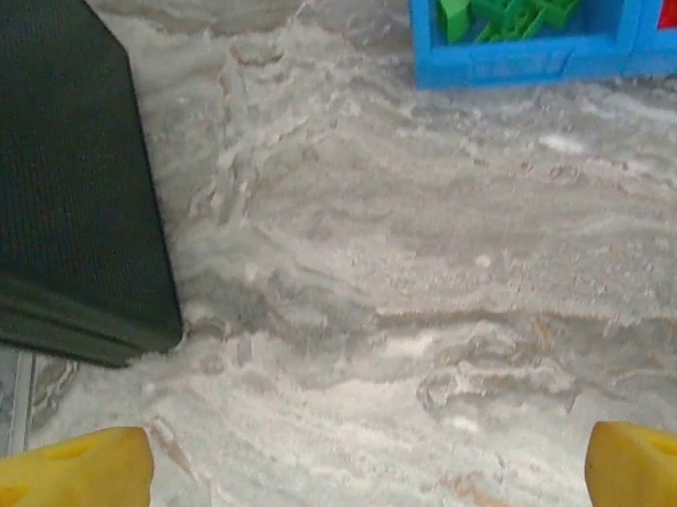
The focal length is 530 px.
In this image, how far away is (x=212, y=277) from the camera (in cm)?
42.0

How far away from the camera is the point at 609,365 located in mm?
343

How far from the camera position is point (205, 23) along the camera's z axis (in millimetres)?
512

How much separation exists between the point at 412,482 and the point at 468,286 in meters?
0.139

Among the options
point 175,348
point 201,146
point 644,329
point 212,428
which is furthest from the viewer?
point 201,146

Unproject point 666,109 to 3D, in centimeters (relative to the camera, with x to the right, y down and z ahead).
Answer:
(25.4, -11.2, 39.4)

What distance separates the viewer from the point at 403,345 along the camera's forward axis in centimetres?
37.4

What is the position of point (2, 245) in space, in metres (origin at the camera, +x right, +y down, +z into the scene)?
(-0.146, -0.003, 0.231)

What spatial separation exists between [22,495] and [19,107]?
0.895 ft

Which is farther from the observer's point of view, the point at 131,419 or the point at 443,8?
the point at 443,8

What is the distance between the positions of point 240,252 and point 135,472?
1.108ft

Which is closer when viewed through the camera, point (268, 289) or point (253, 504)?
point (253, 504)

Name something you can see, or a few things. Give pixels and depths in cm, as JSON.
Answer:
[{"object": "black case", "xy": [32, 162], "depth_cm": 27.8}, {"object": "bin", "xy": [526, 63], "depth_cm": 37.8}]

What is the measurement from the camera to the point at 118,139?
402 millimetres

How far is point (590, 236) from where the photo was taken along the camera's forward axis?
37.4 centimetres

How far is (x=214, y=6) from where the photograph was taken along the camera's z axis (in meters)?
0.517

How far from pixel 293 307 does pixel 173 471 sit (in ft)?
0.473

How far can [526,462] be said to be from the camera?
0.334 metres
